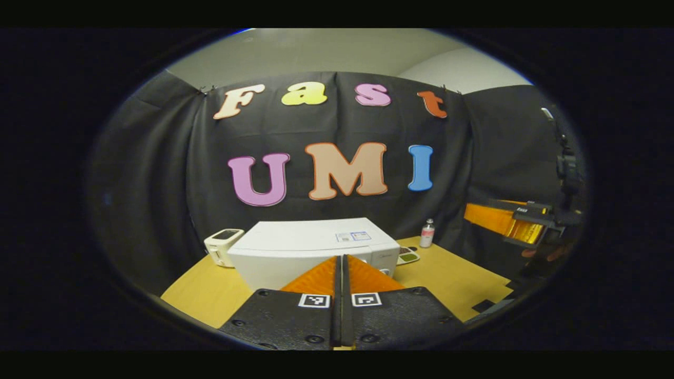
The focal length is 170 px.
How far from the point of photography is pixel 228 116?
58.7 cm

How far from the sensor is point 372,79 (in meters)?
0.643

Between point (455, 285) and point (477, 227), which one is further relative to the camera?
point (477, 227)

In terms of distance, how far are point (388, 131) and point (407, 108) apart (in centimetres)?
19.2

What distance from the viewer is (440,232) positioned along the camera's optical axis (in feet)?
2.214

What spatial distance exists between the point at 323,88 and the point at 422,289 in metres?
0.830

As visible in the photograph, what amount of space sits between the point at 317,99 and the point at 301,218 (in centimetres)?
60.8

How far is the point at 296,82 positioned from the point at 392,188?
0.725 m

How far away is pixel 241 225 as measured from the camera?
0.679 metres

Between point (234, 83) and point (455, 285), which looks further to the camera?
point (234, 83)

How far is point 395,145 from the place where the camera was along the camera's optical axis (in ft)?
2.317

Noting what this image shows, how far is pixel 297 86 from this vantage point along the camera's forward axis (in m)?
0.611

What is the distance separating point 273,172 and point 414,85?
0.882 m

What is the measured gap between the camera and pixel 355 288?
85mm

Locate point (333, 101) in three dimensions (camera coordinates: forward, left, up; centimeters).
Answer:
(64.8, 1.9, 46.4)

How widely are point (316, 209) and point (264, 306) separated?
666 millimetres

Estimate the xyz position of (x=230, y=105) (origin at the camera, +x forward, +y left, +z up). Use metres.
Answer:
(0.578, 0.512, 0.478)

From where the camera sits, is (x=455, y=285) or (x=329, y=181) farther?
(x=329, y=181)

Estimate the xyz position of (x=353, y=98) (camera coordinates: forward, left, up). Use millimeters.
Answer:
(649, -74, 488)

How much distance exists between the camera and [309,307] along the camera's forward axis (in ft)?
0.197

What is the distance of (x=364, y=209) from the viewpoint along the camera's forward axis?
75.2 centimetres
